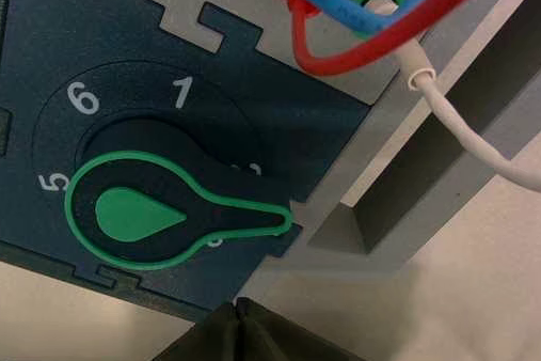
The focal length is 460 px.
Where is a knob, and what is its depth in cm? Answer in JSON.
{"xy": [139, 212], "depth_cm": 12.6}
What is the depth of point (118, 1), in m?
0.11
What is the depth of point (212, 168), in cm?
13.1
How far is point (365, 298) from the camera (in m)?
0.30
